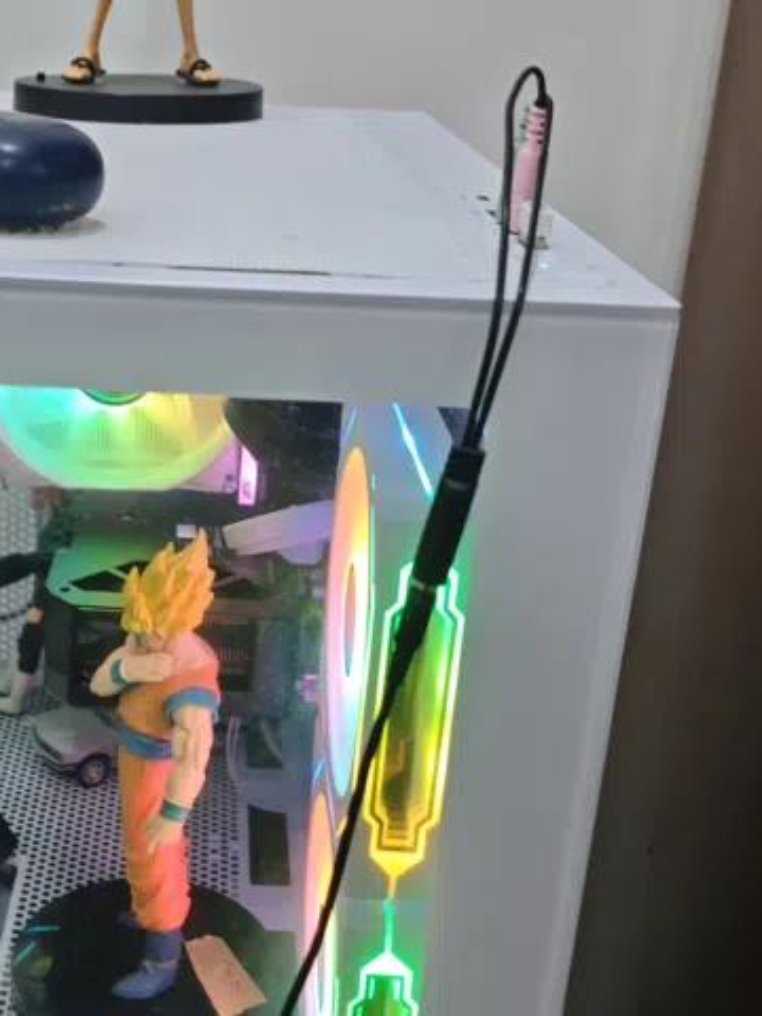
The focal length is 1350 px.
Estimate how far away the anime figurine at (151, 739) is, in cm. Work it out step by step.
Edge pixels: (149, 562), (172, 980)
Physical size ≈ 15.7 cm
Apparent size = √((172 − 149)² + (980 − 562)²) = 419 px
Distance = focal length × physical size ÷ apparent size = 1350 × 15.7 ÷ 419 = 50.6 cm
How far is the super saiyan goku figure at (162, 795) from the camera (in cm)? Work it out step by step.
Edge pixels: (156, 552), (153, 999)
Physical size ≈ 16.7 cm
Apparent size = √((156 − 153)² + (999 − 552)²) = 447 px
Distance = focal length × physical size ÷ apparent size = 1350 × 16.7 ÷ 447 = 50.4 cm
